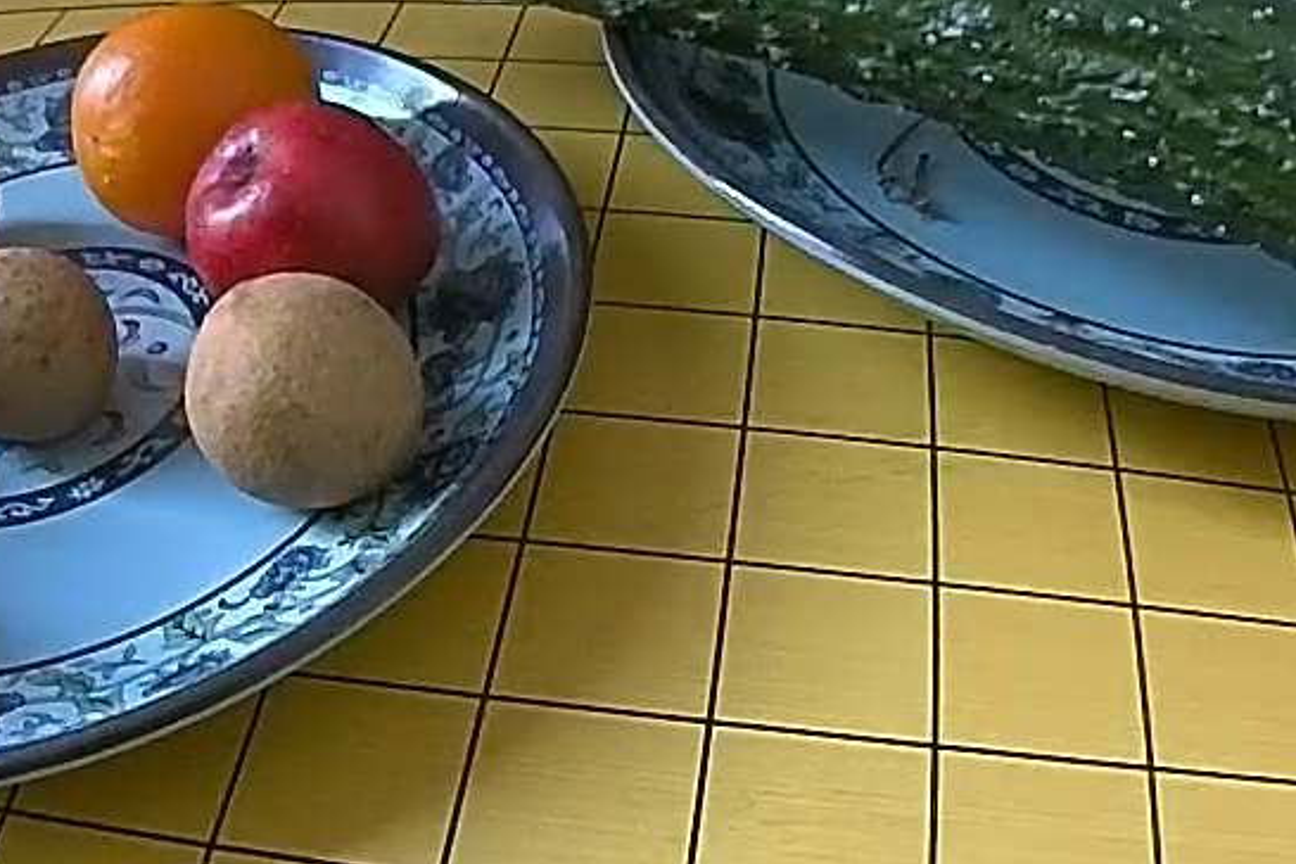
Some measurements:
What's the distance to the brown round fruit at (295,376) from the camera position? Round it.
Roughly 6 in from the viewpoint.

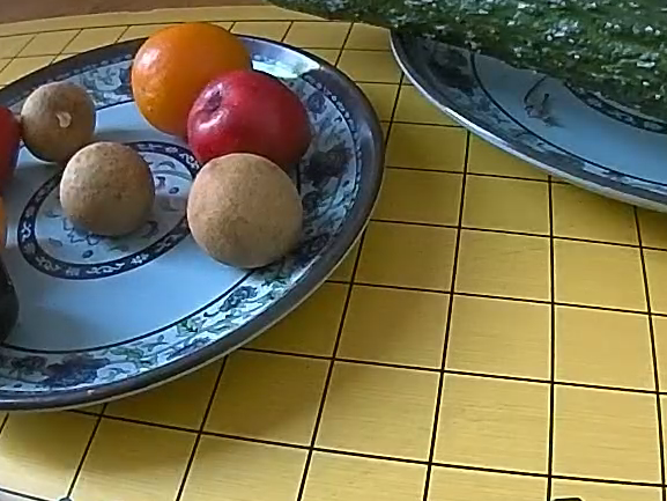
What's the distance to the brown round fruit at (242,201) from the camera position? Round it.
Roughly 6 in from the viewpoint.

